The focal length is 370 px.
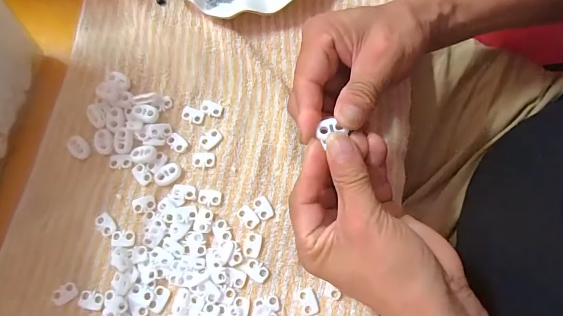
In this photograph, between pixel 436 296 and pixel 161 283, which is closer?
pixel 436 296

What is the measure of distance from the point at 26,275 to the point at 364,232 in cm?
25.7

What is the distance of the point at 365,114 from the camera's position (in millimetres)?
237

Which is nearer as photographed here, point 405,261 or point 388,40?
point 405,261

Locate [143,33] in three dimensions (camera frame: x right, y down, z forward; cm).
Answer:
(-12.8, -11.5, 33.9)

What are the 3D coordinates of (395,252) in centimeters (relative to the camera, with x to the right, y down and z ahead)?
(6.4, 5.3, 20.6)

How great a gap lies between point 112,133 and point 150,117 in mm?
35

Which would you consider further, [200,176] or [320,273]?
[200,176]

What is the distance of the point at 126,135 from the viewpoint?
308 millimetres

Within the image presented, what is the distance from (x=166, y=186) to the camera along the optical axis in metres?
0.30

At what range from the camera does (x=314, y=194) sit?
0.24 m

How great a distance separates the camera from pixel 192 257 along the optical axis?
0.28 m

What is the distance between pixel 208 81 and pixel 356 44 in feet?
0.47

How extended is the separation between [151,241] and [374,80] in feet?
0.67

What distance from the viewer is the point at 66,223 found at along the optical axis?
294 millimetres

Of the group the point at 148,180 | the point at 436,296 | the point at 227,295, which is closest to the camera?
the point at 436,296

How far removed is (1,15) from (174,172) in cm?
17.0

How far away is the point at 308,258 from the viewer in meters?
0.24

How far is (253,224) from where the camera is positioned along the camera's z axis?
289 mm

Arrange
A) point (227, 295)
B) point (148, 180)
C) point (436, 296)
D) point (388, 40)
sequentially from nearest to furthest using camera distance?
point (436, 296) → point (388, 40) → point (227, 295) → point (148, 180)

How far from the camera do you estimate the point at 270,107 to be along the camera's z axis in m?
0.32

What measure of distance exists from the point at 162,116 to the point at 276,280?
169 mm

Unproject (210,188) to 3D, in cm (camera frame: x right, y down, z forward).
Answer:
(-5.8, 2.5, 30.1)
